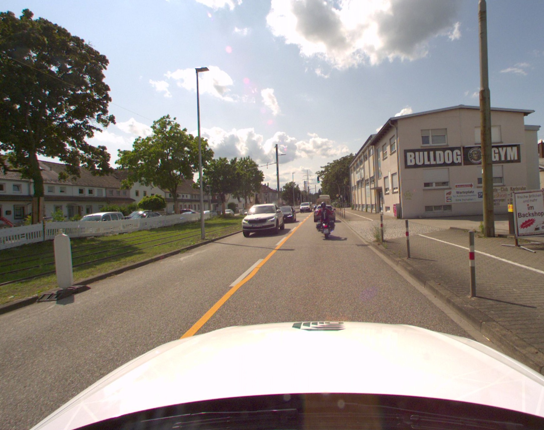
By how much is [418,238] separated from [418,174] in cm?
1291

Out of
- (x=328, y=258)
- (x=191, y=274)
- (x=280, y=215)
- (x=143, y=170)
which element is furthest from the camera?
(x=143, y=170)

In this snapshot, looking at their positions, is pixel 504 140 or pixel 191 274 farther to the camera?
pixel 504 140

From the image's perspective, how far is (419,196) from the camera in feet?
72.5

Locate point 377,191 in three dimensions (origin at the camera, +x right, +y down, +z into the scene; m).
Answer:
(11.38, -2.53, 32.10)

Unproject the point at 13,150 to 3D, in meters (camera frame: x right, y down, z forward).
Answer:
(-15.27, -3.88, 21.06)

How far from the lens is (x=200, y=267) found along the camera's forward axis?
8.58m

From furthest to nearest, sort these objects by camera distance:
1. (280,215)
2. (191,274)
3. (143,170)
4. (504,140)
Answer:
(143,170) > (504,140) > (280,215) > (191,274)

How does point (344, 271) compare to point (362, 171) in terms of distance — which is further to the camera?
point (362, 171)

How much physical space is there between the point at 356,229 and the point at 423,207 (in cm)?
788

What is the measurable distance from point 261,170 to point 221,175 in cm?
2012

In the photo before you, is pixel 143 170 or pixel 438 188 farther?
pixel 143 170

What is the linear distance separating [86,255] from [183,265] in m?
6.48

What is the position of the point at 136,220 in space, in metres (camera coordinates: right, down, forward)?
(-10.46, 0.37, 26.67)

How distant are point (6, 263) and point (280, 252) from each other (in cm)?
1027

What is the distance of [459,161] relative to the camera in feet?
70.4

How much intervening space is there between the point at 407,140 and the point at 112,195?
4734 cm

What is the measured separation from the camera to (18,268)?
1116 cm

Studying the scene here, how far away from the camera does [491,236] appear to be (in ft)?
31.7

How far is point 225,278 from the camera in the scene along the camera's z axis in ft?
22.7

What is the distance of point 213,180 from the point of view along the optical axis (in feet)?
160

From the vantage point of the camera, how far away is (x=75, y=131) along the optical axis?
2046cm

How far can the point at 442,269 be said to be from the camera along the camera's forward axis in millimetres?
6085
